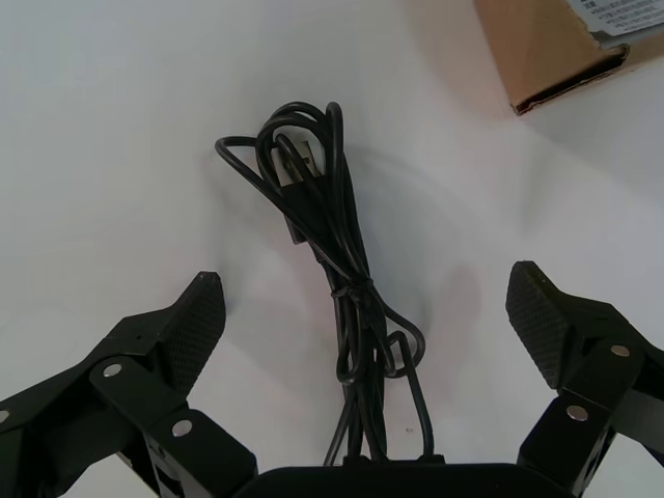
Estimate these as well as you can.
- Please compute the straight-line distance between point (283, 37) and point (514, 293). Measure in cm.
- 11.6 cm
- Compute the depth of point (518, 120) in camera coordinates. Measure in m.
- The depth is 0.176 m.
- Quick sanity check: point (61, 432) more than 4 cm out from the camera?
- yes
